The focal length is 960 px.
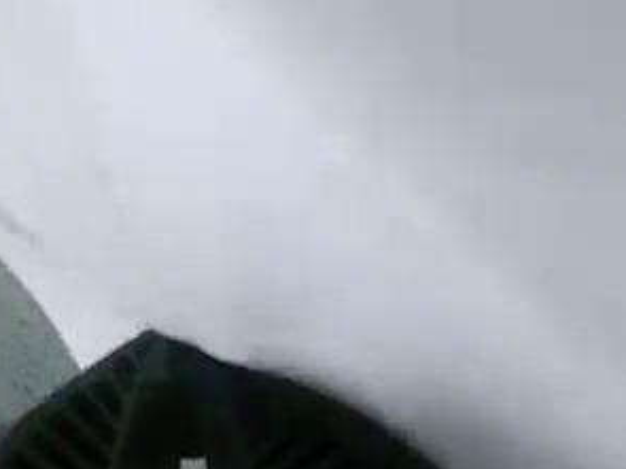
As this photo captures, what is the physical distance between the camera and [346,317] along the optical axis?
0.109 m

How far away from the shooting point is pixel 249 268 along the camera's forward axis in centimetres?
10.8

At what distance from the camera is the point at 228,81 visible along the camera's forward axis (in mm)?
88

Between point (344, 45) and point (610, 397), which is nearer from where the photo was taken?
point (344, 45)

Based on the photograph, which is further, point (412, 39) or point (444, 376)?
point (444, 376)

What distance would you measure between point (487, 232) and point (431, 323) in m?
0.016

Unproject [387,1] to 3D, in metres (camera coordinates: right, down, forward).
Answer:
(0.006, -0.019, 0.077)

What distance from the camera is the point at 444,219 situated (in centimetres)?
9.3

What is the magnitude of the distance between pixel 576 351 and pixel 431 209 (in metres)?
0.023

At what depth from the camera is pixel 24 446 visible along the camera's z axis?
10.0cm

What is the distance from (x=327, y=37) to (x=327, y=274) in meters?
0.031

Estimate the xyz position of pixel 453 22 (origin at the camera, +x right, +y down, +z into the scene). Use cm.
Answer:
(1.1, -1.7, 7.7)

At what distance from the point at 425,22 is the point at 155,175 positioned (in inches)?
1.43

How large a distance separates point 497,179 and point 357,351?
3.3 centimetres

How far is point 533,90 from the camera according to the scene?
8.0 centimetres

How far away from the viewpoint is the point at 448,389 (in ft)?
0.368

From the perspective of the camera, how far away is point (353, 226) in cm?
9.8

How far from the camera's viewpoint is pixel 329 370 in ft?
0.383

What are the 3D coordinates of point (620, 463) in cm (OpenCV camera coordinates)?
(3.5, 2.6, 11.3)

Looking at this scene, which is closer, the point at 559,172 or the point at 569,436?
the point at 559,172
